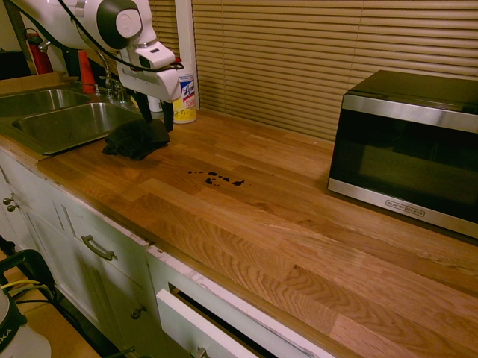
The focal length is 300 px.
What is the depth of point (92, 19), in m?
0.523
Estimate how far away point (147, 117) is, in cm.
81.2
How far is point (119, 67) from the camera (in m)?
0.742
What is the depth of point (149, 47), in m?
0.650
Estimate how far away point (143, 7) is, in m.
0.607
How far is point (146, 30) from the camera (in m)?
0.635
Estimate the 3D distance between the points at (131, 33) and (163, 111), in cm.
20.4
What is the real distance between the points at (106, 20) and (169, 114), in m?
0.259
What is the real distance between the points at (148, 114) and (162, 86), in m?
0.163
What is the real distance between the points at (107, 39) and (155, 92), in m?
0.170
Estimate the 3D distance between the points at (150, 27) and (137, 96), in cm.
19.0
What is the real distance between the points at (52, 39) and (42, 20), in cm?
4.0
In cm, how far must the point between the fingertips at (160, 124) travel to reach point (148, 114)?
4.6
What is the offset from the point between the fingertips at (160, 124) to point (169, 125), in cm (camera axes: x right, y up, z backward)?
3.5, -0.9, 3.6
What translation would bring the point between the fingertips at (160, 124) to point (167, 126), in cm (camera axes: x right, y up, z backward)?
3.0, -1.1, 4.2
